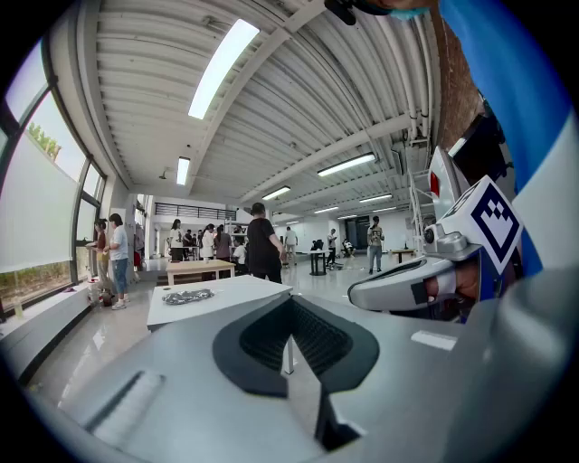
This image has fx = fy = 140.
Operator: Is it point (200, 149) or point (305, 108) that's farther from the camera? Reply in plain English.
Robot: Of point (200, 149) and point (305, 108), the one sitting further away is point (200, 149).
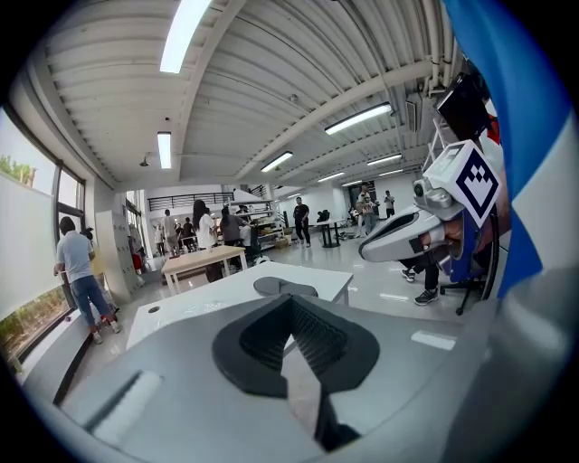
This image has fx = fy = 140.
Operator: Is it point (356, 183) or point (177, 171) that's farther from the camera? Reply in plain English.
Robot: Of point (356, 183) and point (177, 171), the one sitting further away is point (356, 183).
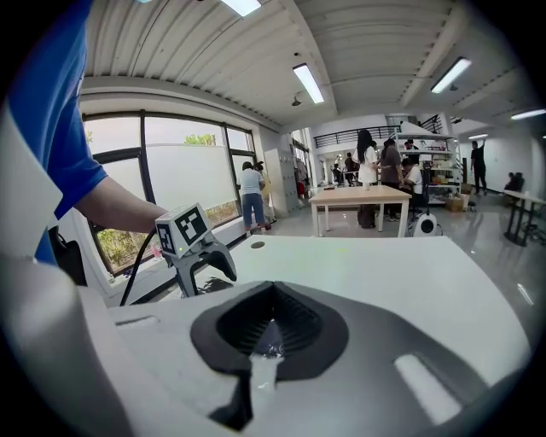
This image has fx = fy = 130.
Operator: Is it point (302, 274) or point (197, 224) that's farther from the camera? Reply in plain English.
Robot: Of point (302, 274) and point (197, 224), the one sitting further away is point (302, 274).
